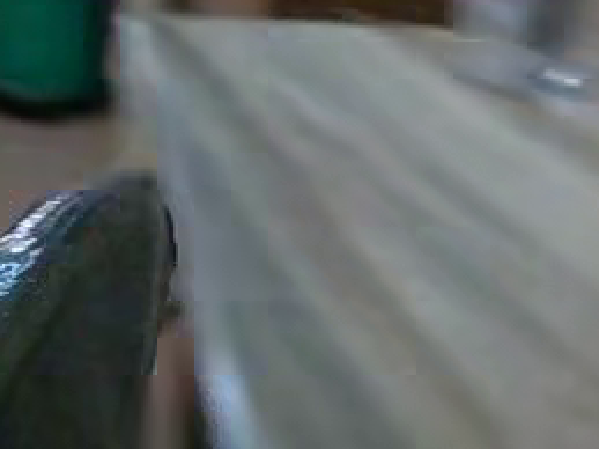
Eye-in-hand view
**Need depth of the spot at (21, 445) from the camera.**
Approximately 7.0 centimeters.

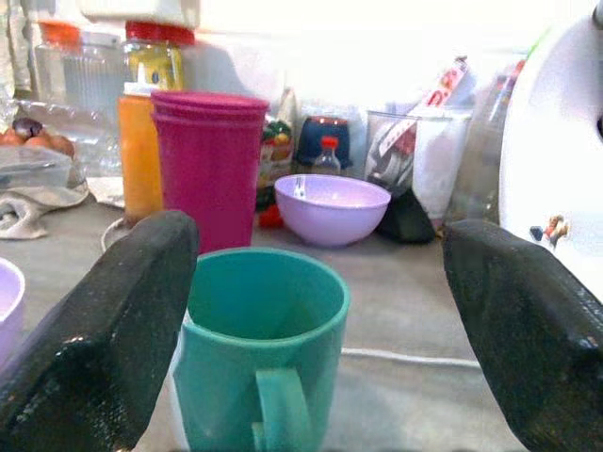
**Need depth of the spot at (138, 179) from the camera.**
Approximately 40.5 centimeters.

